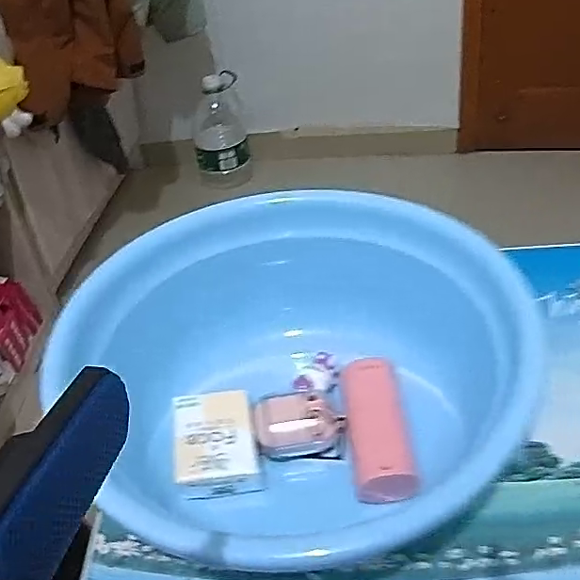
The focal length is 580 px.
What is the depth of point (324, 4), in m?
1.57
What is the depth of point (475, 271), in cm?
33.1
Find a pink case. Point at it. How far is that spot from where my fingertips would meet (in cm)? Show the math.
Where the fingertips would meet: at (364, 355), depth ≈ 13.1 cm
Pink case: at (385, 473), depth ≈ 27.7 cm
Forward = object depth − fingertip depth = 27.7 − 13.1 = 14.6 cm
Right of the fingertips ≈ 1.1 cm
Down from the fingertips ≈ 10.4 cm
Straight-line distance = √(forward² + right² + down²) = √(14.6² + 1.1² + 10.4²) = 18.0 cm
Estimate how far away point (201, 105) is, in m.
1.65
